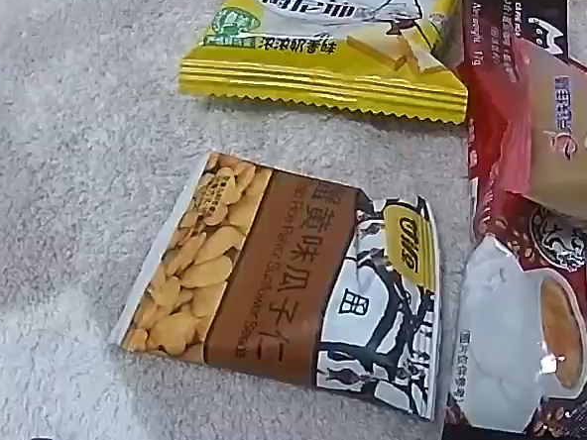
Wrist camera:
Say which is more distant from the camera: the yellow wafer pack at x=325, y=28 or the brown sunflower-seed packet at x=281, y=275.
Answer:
The yellow wafer pack
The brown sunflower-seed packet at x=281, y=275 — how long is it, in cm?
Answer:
6.8 cm
